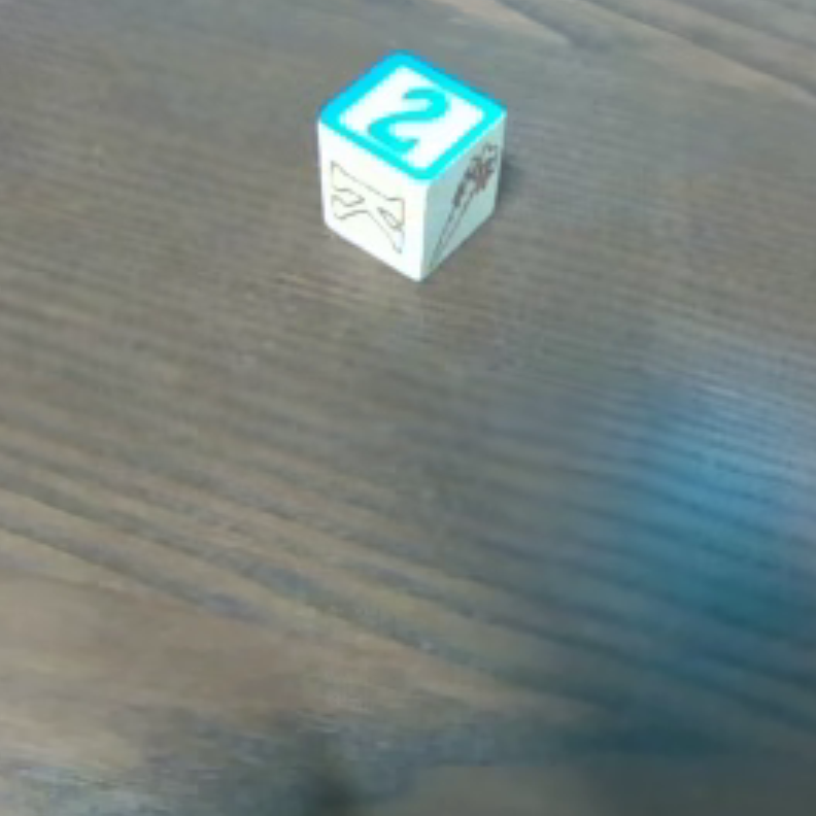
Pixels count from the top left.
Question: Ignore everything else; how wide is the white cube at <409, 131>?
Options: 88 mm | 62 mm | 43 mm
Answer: 43 mm

